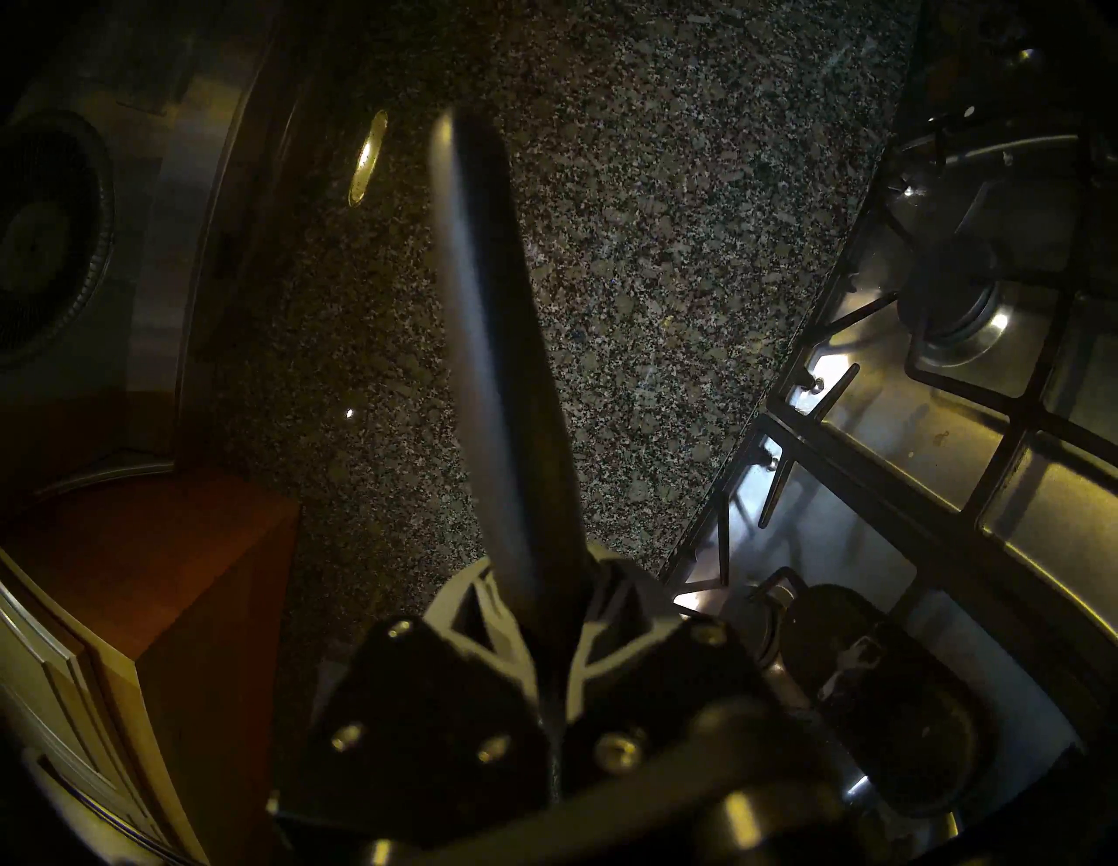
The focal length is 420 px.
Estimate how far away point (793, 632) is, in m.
0.13
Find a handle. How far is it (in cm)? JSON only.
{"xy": [510, 413], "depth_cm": 8.0}
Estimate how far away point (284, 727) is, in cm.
66.0
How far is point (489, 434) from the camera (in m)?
0.08
